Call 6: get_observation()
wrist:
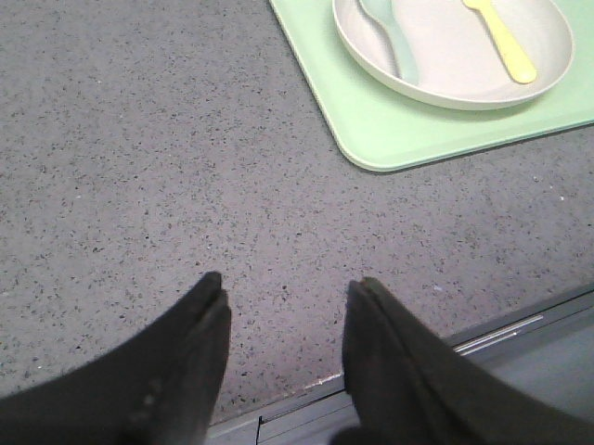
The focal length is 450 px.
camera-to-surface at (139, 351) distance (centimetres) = 7.8
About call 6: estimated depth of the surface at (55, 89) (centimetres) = 37.5
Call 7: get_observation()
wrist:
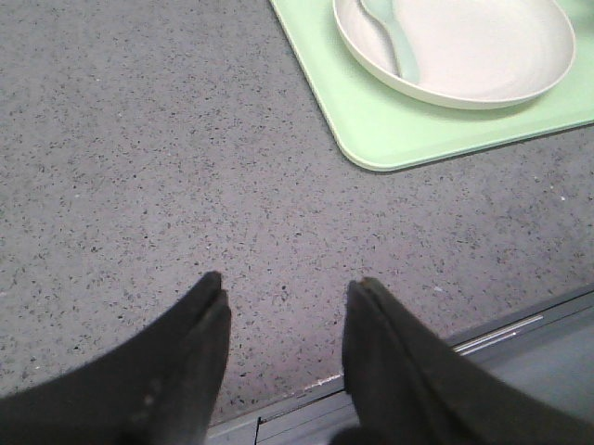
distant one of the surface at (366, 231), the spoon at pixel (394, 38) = spoon at pixel (394, 38)
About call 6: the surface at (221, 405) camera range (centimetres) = 26.0
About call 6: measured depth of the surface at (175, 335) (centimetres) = 8.4
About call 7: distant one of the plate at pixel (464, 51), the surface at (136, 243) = plate at pixel (464, 51)
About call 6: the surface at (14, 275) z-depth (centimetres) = 29.0
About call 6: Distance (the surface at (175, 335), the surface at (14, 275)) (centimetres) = 26.0
